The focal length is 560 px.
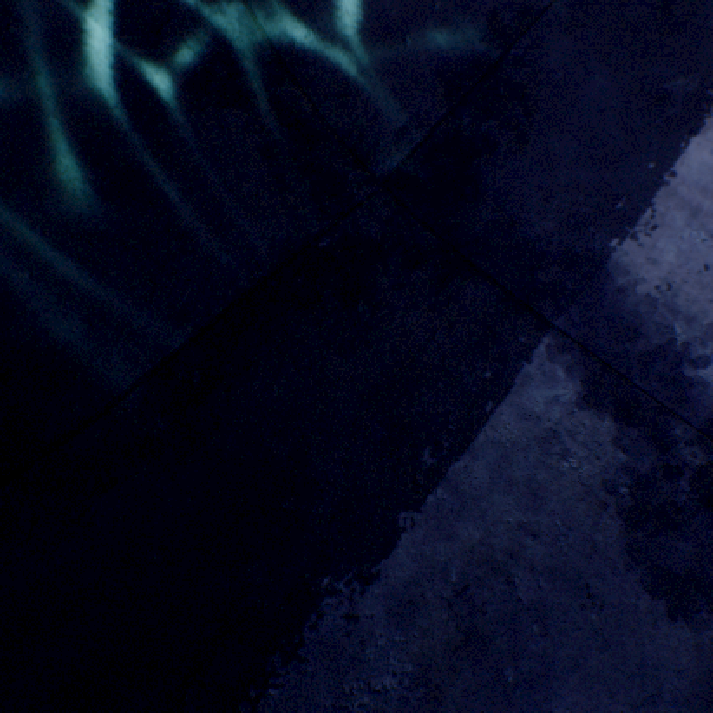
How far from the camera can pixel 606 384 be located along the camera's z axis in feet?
7.41

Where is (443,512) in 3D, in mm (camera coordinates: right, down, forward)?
(292, 528, 1864)

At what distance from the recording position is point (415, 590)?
1.72m

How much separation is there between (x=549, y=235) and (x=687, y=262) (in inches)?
24.1

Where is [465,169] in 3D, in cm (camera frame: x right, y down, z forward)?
(49, -84, 254)

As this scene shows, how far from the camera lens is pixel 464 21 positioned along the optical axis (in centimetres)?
266

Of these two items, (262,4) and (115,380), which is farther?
(262,4)

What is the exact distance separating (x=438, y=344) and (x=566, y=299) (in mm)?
646

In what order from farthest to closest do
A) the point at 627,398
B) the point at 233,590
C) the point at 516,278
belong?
the point at 516,278 > the point at 627,398 > the point at 233,590

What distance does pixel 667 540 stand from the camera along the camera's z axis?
197 centimetres

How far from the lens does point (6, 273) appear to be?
171 centimetres

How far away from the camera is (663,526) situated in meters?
1.99

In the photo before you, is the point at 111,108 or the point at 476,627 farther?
the point at 111,108

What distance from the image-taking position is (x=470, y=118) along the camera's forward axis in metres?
2.59

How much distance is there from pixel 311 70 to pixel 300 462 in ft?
5.51

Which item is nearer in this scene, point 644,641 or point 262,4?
point 644,641

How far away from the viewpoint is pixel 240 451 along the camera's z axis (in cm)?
181

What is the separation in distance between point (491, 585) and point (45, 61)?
88.2 inches

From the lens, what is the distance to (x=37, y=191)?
5.88 ft

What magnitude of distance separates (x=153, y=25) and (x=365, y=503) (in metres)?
1.88

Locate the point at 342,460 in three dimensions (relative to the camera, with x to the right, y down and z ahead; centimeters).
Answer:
(-5, 36, 188)

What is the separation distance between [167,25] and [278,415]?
4.94 ft

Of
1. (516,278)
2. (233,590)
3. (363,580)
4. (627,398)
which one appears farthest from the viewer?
(516,278)
